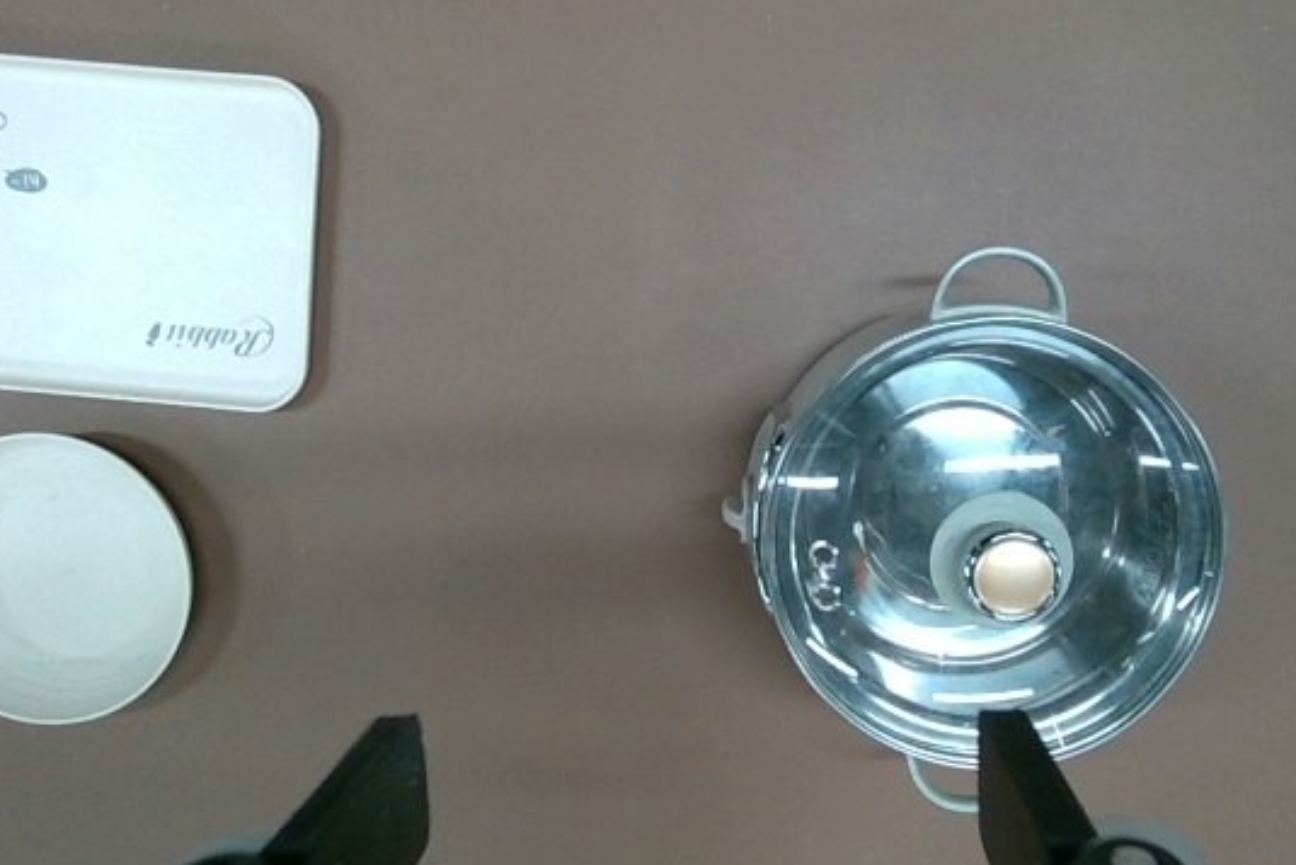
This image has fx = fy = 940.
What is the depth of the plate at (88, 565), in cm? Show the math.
True size ≈ 19.4 cm
Edges: (87, 442), (87, 720)
Apparent size = 720 - 442 = 278 px
Distance = focal length · true size / apparent size = 940 · 19.4 / 278 = 65.6 cm
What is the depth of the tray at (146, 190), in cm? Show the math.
True size ≈ 22.4 cm
Edges: (136, 400), (153, 68)
Apparent size = √((153 - 136)² + (400 - 68)²) = 332 px
Distance = focal length · true size / apparent size = 940 · 22.4 / 332 = 63.4 cm
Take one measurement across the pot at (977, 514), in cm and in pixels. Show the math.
True size ≈ 24.7 cm
Edges: (816, 690), (1151, 378)
Apparent size = √((1151 - 816)² + (690 - 378)²) = 458 px
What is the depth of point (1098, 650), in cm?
53.3
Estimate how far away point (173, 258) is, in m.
0.630
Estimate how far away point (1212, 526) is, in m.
0.510
